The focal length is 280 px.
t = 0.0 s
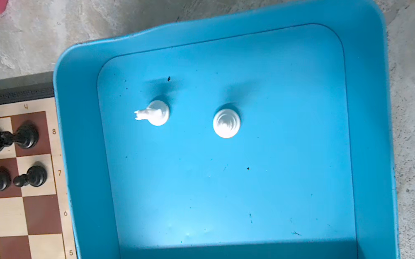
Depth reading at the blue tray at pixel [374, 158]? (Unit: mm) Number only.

169

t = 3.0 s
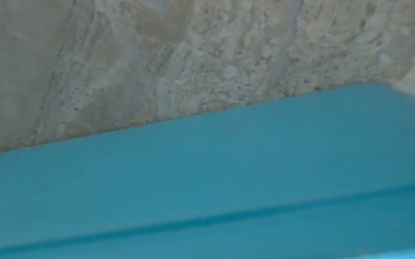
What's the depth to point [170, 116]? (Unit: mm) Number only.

92

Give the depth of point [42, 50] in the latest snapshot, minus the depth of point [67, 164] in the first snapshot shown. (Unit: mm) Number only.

-82

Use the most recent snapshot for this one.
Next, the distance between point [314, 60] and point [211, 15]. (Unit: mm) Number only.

32

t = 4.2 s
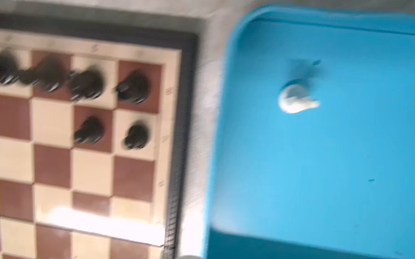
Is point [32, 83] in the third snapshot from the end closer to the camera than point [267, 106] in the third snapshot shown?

No

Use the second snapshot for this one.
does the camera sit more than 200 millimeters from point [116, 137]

No

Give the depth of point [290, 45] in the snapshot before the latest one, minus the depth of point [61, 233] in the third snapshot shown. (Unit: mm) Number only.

-126

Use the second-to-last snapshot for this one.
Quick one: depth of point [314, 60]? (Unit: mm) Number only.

86

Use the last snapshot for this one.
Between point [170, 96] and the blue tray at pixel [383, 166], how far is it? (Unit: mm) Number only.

153

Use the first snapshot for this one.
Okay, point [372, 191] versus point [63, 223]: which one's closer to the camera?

point [372, 191]

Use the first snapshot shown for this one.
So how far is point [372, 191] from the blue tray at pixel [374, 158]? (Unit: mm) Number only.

20

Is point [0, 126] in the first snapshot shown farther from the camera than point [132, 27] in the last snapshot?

Yes

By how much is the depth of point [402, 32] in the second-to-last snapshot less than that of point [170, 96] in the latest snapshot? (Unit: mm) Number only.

104

